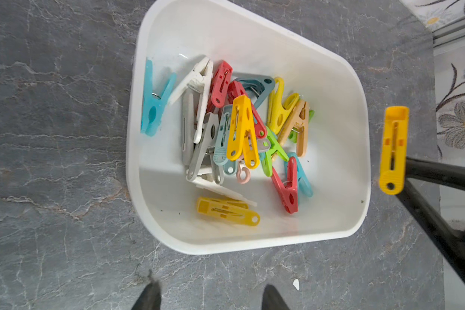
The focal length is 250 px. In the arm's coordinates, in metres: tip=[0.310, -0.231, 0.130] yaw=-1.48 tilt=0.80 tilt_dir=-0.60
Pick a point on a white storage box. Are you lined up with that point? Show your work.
White storage box: pixel (193, 24)
Spot straight below the gripper: (125, 239)
Gap right in the image ≈ 0.034 m
Gap up in the image ≈ 0.154 m
Image right, in the arm's axes = (cos(yaw), sin(yaw)) = (cos(-1.48), sin(-1.48)) = (0.091, -0.996)
Image up, in the arm's axes = (-sin(yaw), cos(yaw)) = (0.996, 0.091)
Move = gap right × image right + gap up × image up = 0.034 × (0.091, -0.996) + 0.154 × (0.996, 0.091) = (0.156, -0.020) m
New position = tip + move = (0.310, -0.231) + (0.156, -0.020) = (0.466, -0.251) m
Distance to move = √(0.156² + (-0.020)²) = 0.157 m
Lined up (within 0.02 m)? 0.157 ≥ 0.02, so no
